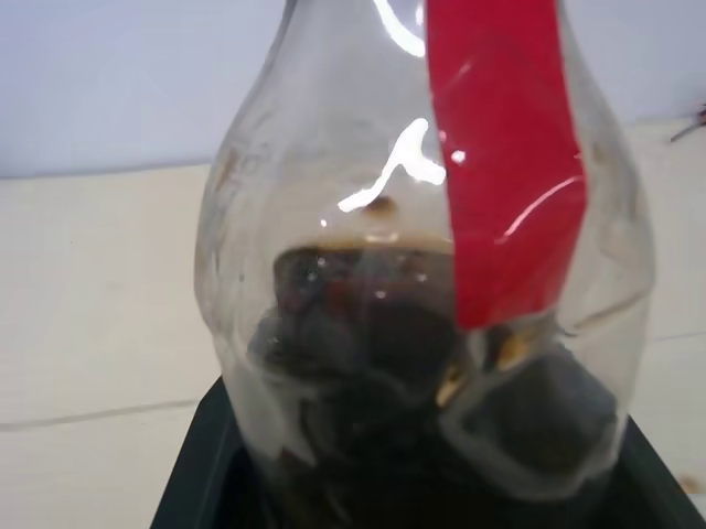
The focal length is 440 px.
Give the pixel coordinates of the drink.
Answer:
(397,363)

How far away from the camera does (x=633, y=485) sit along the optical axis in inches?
2.47

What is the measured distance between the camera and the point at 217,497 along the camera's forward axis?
5.6 cm

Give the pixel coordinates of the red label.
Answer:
[501,165]

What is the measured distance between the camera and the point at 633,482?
0.206 ft

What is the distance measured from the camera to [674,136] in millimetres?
497
